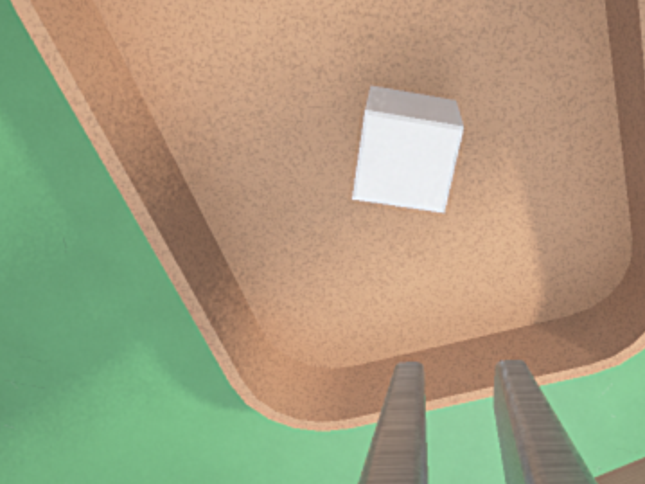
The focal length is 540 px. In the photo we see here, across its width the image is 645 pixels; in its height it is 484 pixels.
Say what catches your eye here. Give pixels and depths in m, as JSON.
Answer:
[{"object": "block", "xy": [408, 150], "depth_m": 0.163}]

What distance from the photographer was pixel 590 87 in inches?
6.75

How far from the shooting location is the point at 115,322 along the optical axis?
0.850ft

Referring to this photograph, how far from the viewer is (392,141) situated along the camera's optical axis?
16.2 cm

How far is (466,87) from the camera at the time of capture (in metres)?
0.179

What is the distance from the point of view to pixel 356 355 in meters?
0.249

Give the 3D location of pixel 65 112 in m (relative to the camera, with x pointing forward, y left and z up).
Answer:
(0.210, 0.087, 0.048)

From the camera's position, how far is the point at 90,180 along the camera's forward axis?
0.224 metres

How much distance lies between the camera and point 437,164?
16.4 cm

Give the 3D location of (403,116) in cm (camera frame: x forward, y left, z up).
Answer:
(15.9, -2.6, 3.9)

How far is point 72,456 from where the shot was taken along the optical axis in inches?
12.10
